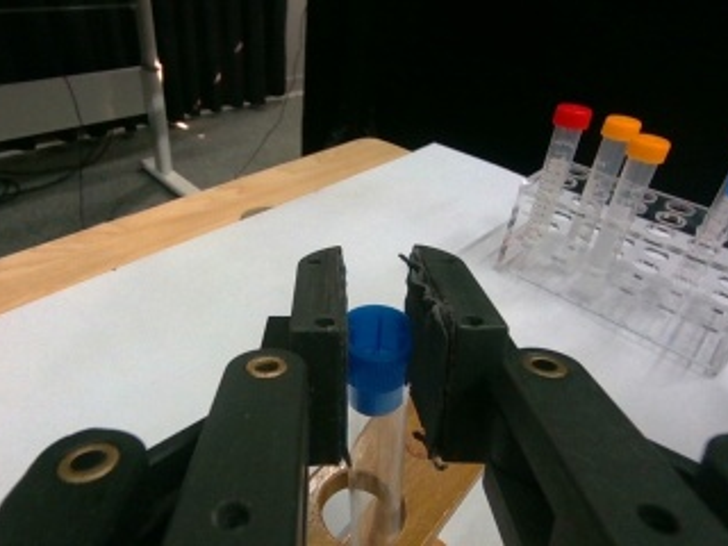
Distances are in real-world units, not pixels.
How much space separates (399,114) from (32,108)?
107.4 centimetres

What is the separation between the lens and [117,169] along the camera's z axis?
178.3 centimetres

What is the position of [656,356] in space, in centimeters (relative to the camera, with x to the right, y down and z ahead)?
(18.7, 5.3, 32.9)

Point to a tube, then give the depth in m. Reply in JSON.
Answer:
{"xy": [378, 453], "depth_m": 0.100}

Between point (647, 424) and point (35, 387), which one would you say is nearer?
point (35, 387)

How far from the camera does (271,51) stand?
2.40 m

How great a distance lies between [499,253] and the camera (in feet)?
1.25

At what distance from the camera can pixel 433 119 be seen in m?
1.28

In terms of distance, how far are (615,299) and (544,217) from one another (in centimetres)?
8.1

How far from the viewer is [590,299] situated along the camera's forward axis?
0.36 m

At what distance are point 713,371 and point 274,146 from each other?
1.99 m

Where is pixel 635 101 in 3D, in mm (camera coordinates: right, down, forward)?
(466, -296, 879)

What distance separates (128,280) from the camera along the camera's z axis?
0.33 metres

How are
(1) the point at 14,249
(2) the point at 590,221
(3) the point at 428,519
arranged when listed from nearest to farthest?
1. (3) the point at 428,519
2. (2) the point at 590,221
3. (1) the point at 14,249

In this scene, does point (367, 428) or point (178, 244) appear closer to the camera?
point (367, 428)

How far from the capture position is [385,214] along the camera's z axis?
1.459 feet

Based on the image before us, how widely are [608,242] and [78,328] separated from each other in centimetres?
34.0

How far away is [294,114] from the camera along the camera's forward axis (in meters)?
2.45
